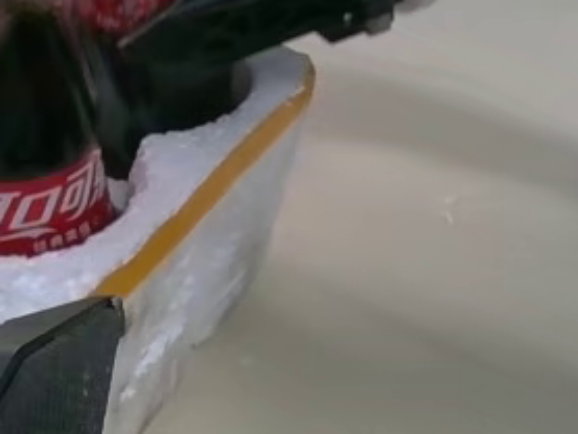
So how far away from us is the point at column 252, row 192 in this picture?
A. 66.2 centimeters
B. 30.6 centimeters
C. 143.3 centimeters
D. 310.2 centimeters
B
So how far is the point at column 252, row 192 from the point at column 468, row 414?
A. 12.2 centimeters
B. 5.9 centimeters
A
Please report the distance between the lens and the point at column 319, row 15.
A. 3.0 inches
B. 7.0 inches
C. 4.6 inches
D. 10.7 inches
D
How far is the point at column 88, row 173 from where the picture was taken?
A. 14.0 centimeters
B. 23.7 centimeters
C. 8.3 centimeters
B
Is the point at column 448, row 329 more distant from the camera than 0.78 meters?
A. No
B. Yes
A
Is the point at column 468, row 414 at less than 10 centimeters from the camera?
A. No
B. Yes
A
